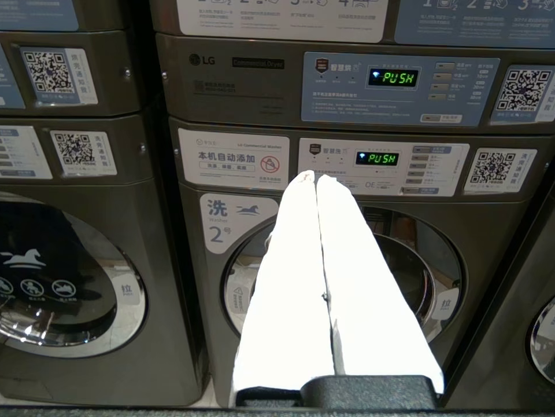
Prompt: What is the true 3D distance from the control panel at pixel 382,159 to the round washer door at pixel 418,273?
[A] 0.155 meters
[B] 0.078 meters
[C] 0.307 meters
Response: C

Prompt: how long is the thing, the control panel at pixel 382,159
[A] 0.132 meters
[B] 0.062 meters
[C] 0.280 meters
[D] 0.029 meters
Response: C

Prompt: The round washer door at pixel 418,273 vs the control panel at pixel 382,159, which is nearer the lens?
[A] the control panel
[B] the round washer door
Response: A

